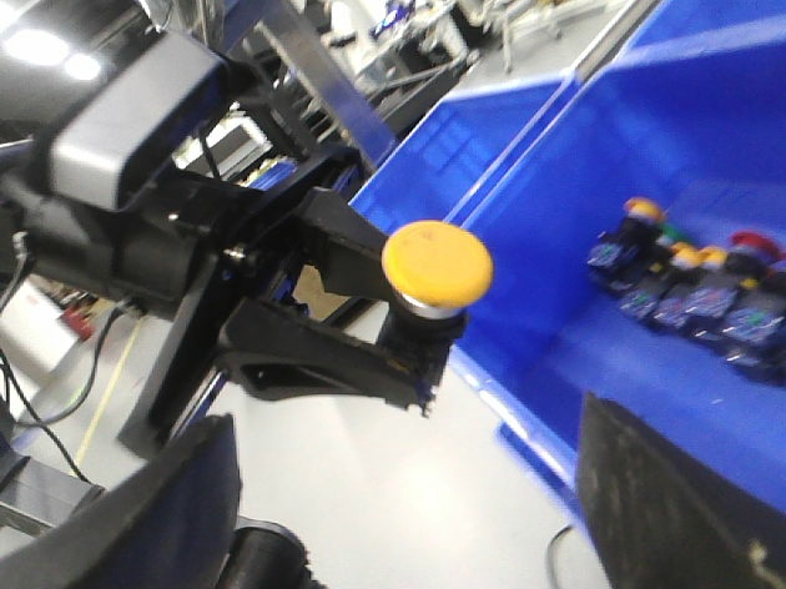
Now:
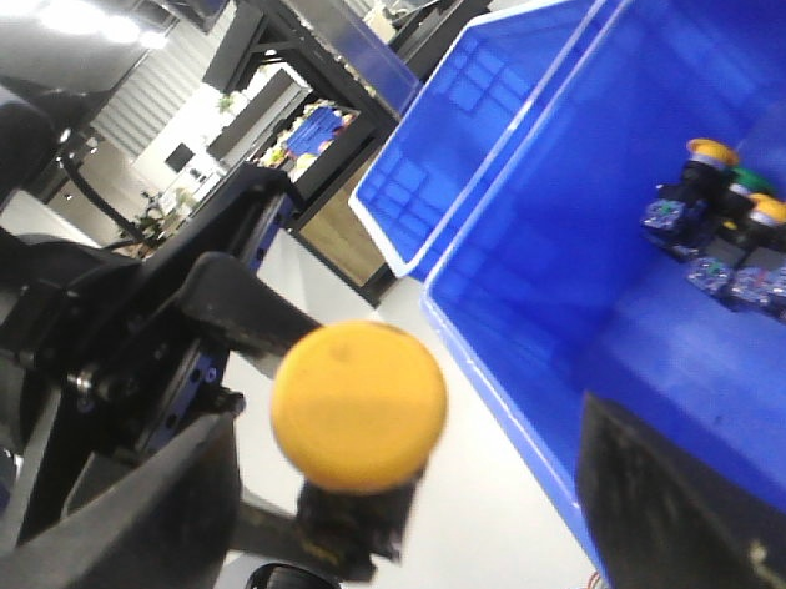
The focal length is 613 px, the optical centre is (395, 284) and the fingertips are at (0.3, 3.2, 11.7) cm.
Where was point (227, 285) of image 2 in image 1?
[330, 208]
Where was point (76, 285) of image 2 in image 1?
[232, 191]
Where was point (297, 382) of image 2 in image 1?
[402, 246]
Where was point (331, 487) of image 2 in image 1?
[424, 303]
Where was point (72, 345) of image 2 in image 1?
[227, 231]
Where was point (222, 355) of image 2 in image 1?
[296, 273]
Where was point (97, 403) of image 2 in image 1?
[234, 275]
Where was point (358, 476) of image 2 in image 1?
[443, 296]
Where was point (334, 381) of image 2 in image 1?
[425, 248]
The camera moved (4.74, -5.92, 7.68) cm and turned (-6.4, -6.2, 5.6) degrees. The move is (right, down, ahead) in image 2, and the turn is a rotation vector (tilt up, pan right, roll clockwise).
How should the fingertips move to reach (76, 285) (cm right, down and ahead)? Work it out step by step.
Match in image 1: (232, 191)
Lens distortion: small
Corrected for the turn = (232, 191) rotated by (6.4, 6.2, -5.6) degrees = (287, 136)
Shift in x = 287 - 76 = 211 px
Pixels from centre = 287 - 395 = -108 px
Depth = (focal length * move right - pixels from centre * move ahead) / shift = (613 * 4.74 - (-108) * 7.68) / 211 = (2905.62 - (-829.44)) / 211 = 3735.06 / 211 = 17.7 cm
Right of the camera = (x - centre x) * depth / focal length = (76 - 395) * 17.7 / 613 = -9.2 cm
Down from the camera = (y - centre y) * depth / focal length = (285 - 284) * 17.7 / 613 = 0.0 cm
Offset = (right, down, depth) - fingertips = (-9.2, 0.0, 17.7) - (0.3, 3.2, 11.7) = (-9.5, -3.2, 6.0) cm
Between the fingers? no
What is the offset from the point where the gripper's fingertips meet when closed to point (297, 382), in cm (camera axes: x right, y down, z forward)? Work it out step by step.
Match in image 1: (402, 246)
Lens distortion: small
Corrected for the turn = (402, 246) rotated by (6.4, 6.2, -5.6) degrees = (462, 172)
Shift in y = 172 - 382 = -210 px
Pixels from centre = 172 - 284 = -112 px
Depth = (focal length * move down - pixels from centre * move ahead) / shift = (613 * (-5.92) - (-112) * 7.68) / (-210) = (-3628.96 - (-860.16)) / (-210) = -2768.8 / (-210) = 13.2 cm
Right of the camera = (x - centre x) * depth / focal length = (297 - 395) * 13.2 / 613 = -2.1 cm
Down from the camera = (y - centre y) * depth / focal length = (382 - 284) * 13.2 / 613 = 2.1 cm
Offset = (right, down, depth) - fingertips = (-2.1, 2.1, 13.2) - (0.3, 3.2, 11.7) = (-2.4, -1.1, 1.5) cm
Between the fingers? no
